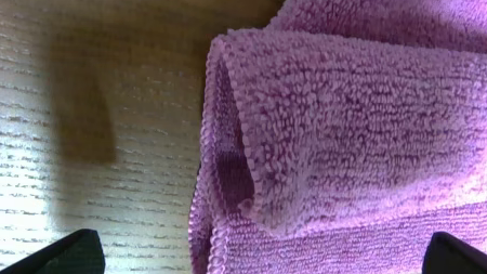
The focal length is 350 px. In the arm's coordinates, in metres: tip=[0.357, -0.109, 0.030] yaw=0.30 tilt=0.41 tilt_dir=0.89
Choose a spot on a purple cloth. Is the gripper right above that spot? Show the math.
Purple cloth: at (403, 115)
Spot straight below the gripper: (243, 228)
Error right in the picture ≈ 0.039 m
Error up in the picture ≈ 0.036 m
Picture right, in the arm's axes = (cos(yaw), sin(yaw)) = (cos(0.30), sin(0.30)) = (0.955, 0.296)
Picture up, in the arm's axes = (-sin(yaw), cos(yaw)) = (-0.296, 0.955)
Move = error right × picture right + error up × picture up = 0.039 × (0.955, 0.296) + 0.036 × (-0.296, 0.955) = (0.027, 0.046) m
Goal = tip + move = (0.357, -0.109) + (0.027, 0.046) = (0.384, -0.063) m
Length of the move = √(0.027² + 0.046²) = 0.053 m
Lined up (within 0.02 m)? 0.053 ≥ 0.02, so no
